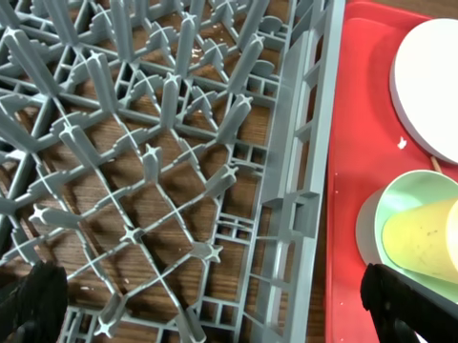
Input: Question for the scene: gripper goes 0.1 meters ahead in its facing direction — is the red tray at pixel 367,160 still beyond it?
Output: yes
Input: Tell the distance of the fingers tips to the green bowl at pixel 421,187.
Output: 0.286 meters
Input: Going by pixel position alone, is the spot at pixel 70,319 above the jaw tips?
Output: no
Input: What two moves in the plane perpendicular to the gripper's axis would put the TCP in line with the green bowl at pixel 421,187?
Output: right 0.199 meters / down 0.072 meters
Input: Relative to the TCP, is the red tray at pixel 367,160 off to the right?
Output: yes
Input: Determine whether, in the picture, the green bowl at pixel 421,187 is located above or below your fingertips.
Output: above
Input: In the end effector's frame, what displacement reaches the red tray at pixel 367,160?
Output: right 0.161 meters / down 0.061 meters / forward 0.231 meters
